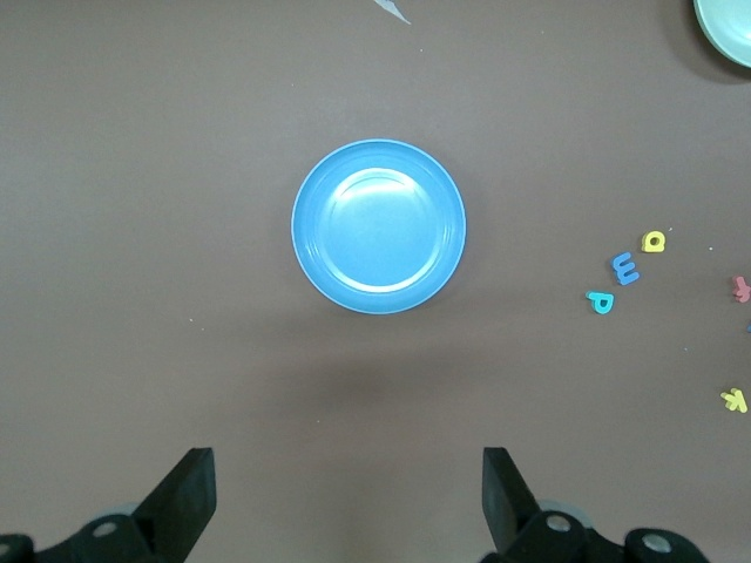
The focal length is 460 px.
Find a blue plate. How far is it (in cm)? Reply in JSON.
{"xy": [379, 223], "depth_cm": 53.2}
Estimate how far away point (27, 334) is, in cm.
55.5
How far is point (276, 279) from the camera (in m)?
0.548
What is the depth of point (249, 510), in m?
0.598
